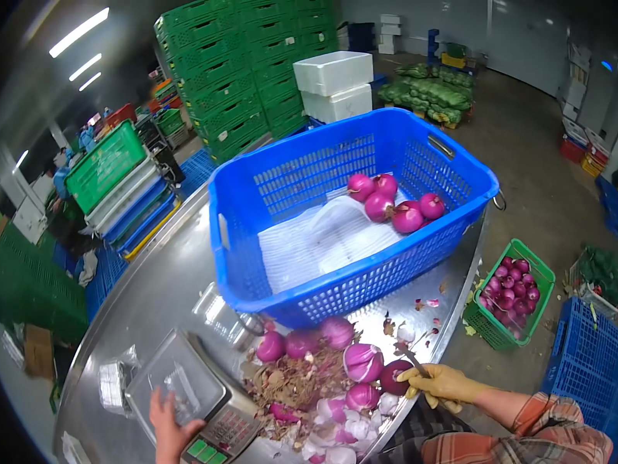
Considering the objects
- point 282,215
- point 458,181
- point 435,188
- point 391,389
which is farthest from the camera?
point 282,215

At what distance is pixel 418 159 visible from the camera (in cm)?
63.2

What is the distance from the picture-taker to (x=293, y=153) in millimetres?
630

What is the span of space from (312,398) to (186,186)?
231.7 cm

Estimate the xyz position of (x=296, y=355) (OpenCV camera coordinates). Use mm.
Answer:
(-33, 270, 473)

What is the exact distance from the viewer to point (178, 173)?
7.382 feet

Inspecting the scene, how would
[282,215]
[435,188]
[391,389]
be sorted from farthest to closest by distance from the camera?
[282,215], [435,188], [391,389]

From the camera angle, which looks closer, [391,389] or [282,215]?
[391,389]

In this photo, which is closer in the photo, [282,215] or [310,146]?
[310,146]

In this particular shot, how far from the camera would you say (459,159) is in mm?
470

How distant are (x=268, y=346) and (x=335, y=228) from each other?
1.328 feet

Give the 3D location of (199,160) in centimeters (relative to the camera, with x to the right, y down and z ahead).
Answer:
(-133.5, -84.9, 255.4)

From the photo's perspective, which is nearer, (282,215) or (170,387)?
(170,387)

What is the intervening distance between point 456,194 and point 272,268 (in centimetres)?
55.2

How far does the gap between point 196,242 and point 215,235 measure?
483mm

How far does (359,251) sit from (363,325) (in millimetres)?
217

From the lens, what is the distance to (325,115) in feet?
6.722

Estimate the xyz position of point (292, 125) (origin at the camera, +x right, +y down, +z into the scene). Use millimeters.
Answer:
(-201, -1157, 2415)

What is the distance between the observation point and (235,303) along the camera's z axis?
1.107 ft

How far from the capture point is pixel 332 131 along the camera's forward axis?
61.6 cm

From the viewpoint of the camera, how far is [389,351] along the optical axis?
49.6cm

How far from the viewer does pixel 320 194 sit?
0.764 meters

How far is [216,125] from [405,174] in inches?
68.18
